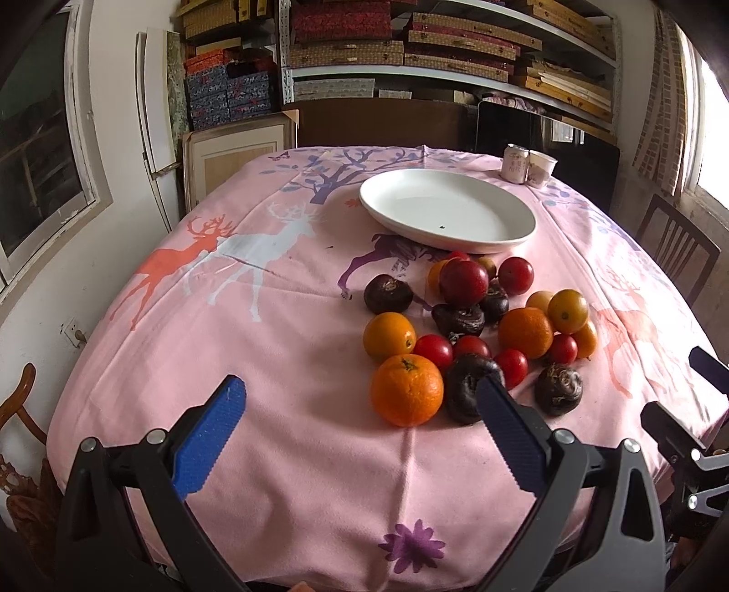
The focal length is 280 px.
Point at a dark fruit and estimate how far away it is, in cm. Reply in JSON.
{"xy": [386, 294], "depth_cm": 23.6}
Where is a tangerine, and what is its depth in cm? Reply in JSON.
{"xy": [388, 336], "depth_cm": 18.6}
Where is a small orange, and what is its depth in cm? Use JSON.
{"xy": [406, 389], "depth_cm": 15.0}
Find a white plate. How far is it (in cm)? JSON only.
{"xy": [446, 210], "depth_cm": 39.4}
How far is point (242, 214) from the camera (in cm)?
39.1
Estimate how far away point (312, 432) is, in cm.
15.8
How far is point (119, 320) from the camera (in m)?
0.210
